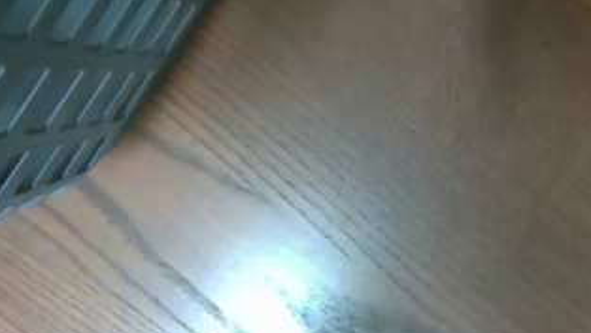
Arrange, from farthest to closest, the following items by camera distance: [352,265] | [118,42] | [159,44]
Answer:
[352,265]
[159,44]
[118,42]

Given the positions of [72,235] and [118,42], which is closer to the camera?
[118,42]

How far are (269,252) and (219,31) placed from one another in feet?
0.398

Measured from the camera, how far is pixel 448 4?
31.1 cm

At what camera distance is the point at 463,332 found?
32.0cm

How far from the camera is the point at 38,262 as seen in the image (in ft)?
1.215

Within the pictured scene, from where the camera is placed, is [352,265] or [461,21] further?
[352,265]

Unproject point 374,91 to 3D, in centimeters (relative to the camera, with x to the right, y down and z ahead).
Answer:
(4.2, -3.9, 32.2)

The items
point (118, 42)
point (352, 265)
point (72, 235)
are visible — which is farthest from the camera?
point (72, 235)

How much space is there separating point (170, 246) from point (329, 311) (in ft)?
0.311

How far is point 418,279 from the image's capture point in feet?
1.062

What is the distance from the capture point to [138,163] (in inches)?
13.91

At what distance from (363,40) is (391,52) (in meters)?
0.016

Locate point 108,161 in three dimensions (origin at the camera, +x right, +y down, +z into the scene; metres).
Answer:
(-0.101, -0.002, 0.357)

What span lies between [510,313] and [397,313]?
0.200ft

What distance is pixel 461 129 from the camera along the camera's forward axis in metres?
0.313

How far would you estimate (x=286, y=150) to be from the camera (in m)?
0.335

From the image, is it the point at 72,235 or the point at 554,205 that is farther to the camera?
the point at 72,235

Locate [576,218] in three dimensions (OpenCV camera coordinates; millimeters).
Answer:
(147, 27, 303)

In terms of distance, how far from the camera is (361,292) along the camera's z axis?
33.1cm

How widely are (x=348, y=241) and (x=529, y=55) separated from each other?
0.136 meters

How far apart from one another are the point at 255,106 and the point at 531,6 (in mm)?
153

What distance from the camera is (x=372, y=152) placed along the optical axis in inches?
12.77
